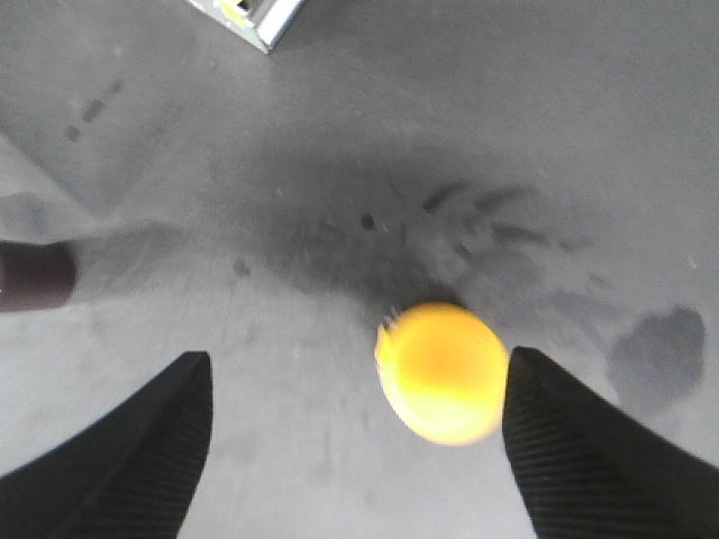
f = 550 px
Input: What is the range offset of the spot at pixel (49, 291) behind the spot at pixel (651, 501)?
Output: 172 millimetres.
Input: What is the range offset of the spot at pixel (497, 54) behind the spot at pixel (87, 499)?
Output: 190 millimetres.
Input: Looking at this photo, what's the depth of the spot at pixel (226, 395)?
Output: 249 millimetres.
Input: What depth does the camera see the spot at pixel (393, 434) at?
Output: 245 millimetres.
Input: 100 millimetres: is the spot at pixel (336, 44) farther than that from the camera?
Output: Yes.
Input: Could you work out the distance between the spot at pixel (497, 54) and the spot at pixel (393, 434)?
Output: 178 millimetres.
